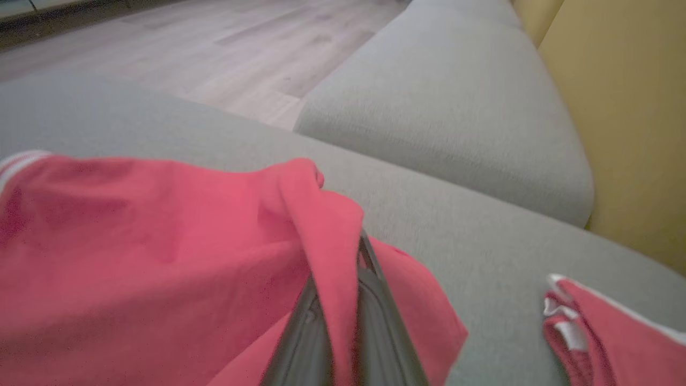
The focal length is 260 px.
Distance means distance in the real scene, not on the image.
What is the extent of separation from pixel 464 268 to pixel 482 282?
1.8 centimetres

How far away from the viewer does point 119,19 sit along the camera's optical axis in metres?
1.59

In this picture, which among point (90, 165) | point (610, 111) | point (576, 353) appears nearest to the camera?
point (576, 353)

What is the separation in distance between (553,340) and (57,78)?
71.5 cm

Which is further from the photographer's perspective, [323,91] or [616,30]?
[616,30]

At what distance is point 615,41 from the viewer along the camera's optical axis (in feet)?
1.82

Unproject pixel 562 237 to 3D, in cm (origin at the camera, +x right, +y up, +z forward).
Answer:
(25.4, -2.6, 29.9)

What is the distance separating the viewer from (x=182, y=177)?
0.717 ft

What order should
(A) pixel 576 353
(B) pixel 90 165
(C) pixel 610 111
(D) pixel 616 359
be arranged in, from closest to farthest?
(D) pixel 616 359 → (A) pixel 576 353 → (B) pixel 90 165 → (C) pixel 610 111

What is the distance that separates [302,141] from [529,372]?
1.087 feet

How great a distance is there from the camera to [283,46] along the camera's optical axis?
60.61 inches

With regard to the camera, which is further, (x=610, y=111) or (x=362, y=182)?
(x=610, y=111)

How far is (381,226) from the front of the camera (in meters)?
0.25

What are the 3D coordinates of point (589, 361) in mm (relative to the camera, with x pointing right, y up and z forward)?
(161, -96, 164)

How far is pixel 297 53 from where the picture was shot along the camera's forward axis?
1500 mm

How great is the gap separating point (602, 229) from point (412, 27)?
2.465 feet

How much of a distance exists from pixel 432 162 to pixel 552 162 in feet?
0.66

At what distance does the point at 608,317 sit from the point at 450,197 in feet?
0.57

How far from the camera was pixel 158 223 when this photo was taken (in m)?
0.19

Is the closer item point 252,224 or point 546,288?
point 252,224

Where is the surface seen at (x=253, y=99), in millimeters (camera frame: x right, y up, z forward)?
(-385, 487, 1112)

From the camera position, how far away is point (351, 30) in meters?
1.90

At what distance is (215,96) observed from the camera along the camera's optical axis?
43.32 inches
